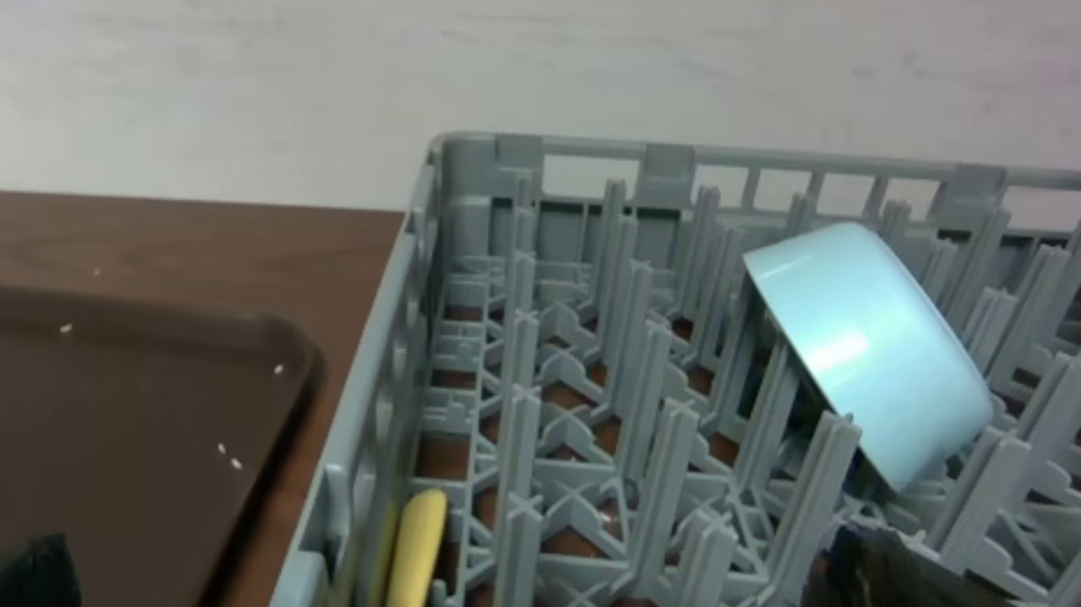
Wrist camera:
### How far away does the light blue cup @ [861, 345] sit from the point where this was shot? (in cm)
27.9 cm or so.

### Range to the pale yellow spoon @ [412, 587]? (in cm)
26.5 cm, roughly.

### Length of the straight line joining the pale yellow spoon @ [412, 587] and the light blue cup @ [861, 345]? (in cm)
Roughly 18.7 cm.

